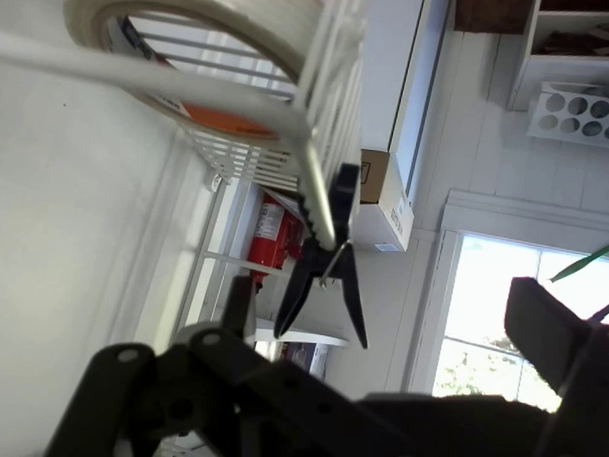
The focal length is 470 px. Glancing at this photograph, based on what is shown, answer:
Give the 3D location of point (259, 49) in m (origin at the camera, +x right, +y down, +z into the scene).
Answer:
(-0.012, -0.048, 0.124)

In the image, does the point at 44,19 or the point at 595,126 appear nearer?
the point at 44,19

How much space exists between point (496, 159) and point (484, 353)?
23.31 inches

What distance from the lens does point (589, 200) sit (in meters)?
1.383

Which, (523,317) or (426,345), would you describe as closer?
(523,317)

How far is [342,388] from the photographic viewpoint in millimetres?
1392

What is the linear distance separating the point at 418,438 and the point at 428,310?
1.383 meters

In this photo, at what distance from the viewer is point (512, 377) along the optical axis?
4.479 feet

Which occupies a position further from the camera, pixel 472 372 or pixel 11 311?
pixel 472 372

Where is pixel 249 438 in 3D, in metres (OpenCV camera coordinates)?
(-0.011, 0.044, 0.096)

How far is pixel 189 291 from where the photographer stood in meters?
0.351

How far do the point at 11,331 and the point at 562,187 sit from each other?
151.3cm

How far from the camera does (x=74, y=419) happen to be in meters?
0.086

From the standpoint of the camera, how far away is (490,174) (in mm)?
1453

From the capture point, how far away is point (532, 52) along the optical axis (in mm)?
1306

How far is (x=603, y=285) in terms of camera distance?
136.0cm

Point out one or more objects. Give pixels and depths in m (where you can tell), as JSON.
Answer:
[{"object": "clip", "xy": [314, 256], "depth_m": 0.167}, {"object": "ring", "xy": [275, 25]}]

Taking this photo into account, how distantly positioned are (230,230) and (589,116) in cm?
125.8
